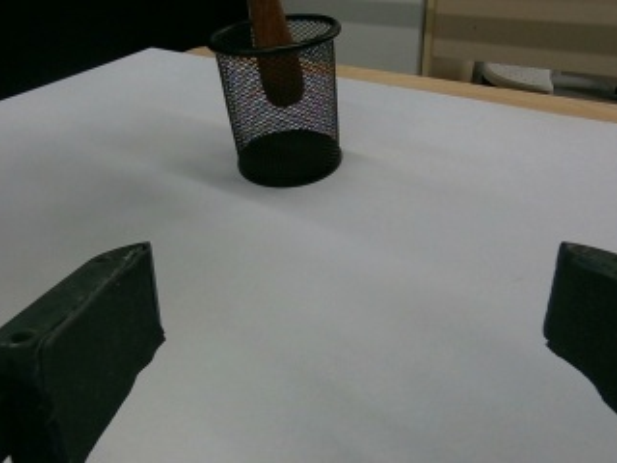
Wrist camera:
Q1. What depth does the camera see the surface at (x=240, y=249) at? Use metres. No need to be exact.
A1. 0.26 metres.

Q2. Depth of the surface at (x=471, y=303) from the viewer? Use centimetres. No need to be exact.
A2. 21 centimetres.

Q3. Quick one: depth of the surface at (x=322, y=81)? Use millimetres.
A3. 278 millimetres.

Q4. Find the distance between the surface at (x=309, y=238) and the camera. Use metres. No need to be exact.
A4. 0.26 metres.

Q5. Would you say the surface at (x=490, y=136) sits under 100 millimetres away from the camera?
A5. Nope.

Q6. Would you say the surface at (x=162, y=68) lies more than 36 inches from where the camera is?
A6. Nope.

